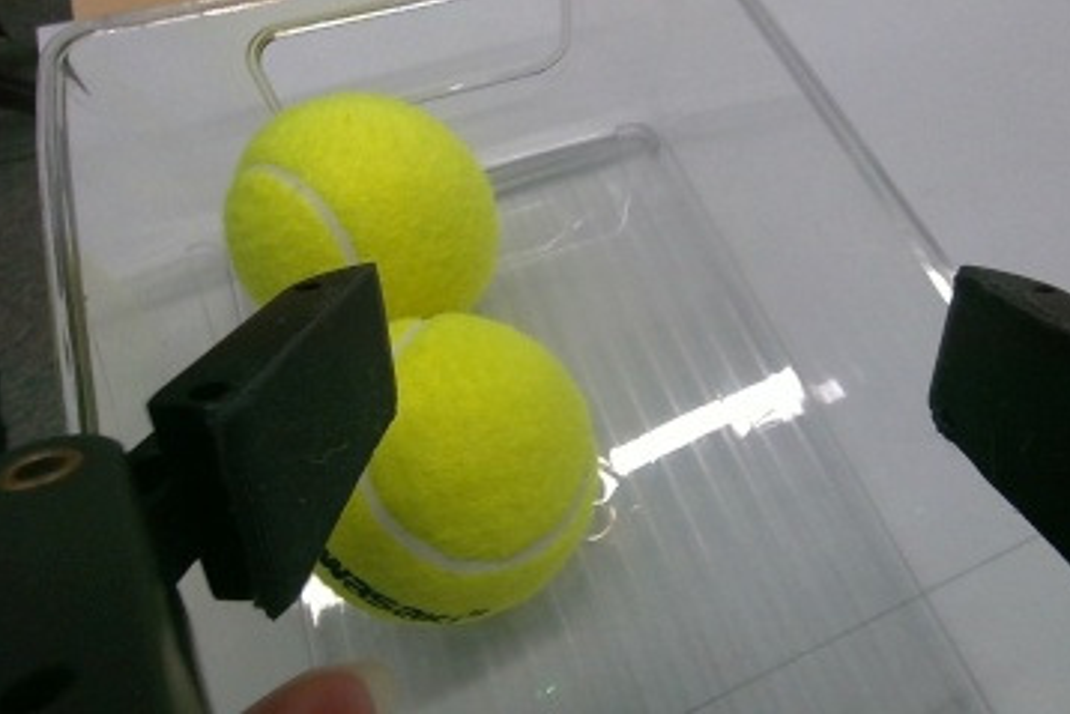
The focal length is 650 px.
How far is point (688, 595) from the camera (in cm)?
17.0
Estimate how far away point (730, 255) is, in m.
0.219
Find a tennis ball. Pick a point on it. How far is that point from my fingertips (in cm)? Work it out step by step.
Where the fingertips would meet: pixel (650, 327), depth ≈ 10.8 cm
Tennis ball: pixel (360, 186), depth ≈ 14.2 cm
Ahead = object depth - fingertip depth = 14.2 - 10.8 = 3.4 cm
Right of the fingertips ≈ -6.2 cm
Down from the fingertips ≈ -3.3 cm
Straight-line distance = sqrt(ahead^2 + right^2 + down^2) = sqrt(3.4^2 + (-6.2)^2 + (-3.3)^2) = 7.8 cm
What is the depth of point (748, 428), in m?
0.192
